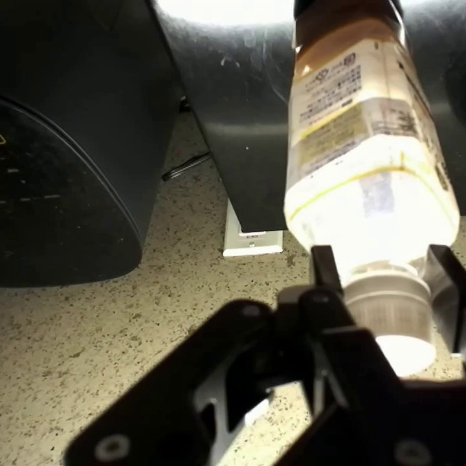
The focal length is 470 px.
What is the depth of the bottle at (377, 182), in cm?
18.1
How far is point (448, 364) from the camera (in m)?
0.449
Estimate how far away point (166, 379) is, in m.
0.095
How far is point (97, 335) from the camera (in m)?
0.512
